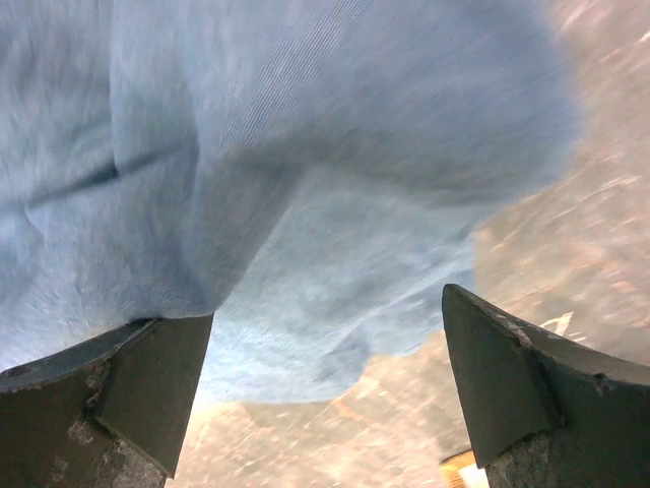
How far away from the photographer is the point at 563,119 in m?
0.171

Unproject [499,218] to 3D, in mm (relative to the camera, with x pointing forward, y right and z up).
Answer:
(194, 83, 12)

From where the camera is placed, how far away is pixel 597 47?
15.6 cm

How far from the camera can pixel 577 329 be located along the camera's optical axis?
245 mm

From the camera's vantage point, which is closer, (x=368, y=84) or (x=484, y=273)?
(x=368, y=84)

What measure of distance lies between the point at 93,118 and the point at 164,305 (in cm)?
7.1

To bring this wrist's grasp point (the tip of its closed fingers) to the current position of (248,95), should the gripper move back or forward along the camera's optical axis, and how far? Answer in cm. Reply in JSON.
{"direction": "back", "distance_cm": 1.9}

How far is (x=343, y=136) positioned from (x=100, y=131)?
0.086 m

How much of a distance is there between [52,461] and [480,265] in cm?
19.3

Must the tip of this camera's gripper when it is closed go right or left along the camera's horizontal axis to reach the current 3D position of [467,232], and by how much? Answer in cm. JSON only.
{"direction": "right", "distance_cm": 6.8}

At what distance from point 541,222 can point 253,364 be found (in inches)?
6.23

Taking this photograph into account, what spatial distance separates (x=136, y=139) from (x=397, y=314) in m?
0.146

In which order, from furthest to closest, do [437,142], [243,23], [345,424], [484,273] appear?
[345,424], [484,273], [437,142], [243,23]

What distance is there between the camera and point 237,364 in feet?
0.602

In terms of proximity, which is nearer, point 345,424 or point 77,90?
point 77,90

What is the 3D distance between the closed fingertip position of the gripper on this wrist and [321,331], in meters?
0.035

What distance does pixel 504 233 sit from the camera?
200 mm

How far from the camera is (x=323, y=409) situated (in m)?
0.265

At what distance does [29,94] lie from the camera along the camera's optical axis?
130 mm

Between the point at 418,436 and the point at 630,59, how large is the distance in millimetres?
262

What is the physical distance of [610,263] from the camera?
218 mm

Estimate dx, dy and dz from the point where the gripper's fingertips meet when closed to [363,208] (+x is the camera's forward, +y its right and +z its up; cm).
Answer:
(0.5, 1.5, 3.3)

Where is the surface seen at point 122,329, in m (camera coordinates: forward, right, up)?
(0.101, -0.054, -0.022)

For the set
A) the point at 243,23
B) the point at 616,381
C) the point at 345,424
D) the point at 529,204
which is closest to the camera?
the point at 616,381

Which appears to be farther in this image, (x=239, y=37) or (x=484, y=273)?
(x=484, y=273)

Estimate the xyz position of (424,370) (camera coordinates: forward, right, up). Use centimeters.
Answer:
(25.2, 5.9, -8.1)

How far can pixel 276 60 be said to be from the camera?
0.128m
